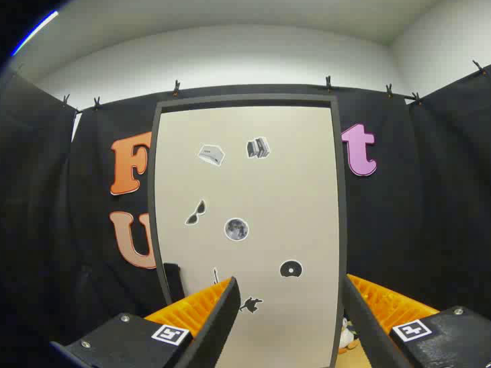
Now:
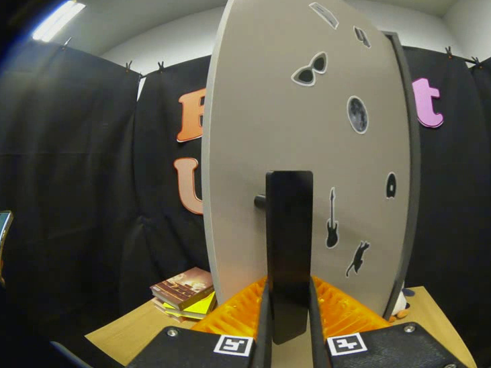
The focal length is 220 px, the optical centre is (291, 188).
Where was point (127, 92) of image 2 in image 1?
[63, 130]
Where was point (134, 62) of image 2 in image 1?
[71, 95]
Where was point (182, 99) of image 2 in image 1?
[115, 146]
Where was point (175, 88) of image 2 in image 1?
[109, 132]
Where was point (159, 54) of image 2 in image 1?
[94, 88]
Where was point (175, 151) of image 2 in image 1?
[110, 203]
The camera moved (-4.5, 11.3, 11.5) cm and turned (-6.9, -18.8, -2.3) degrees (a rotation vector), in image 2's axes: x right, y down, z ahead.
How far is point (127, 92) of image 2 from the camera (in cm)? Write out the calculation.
In image 1: (63, 130)
Lens distortion: too large to triangulate
Estimated depth ≈ 88.3 cm
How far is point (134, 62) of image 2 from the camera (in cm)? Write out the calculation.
In image 1: (71, 95)
Lens distortion: too large to triangulate
Estimated depth ≈ 103.1 cm
